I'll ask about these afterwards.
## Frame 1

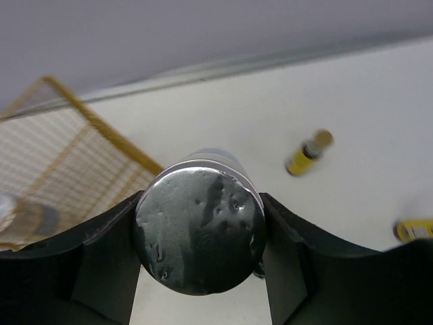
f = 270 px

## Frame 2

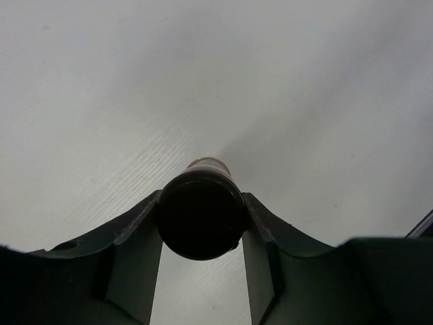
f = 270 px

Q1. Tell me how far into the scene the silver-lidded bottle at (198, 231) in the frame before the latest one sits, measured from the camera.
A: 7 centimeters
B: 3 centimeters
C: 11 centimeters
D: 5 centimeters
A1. C: 11 centimeters

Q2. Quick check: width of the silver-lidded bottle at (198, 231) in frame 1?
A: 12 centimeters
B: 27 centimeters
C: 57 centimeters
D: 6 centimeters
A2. D: 6 centimeters

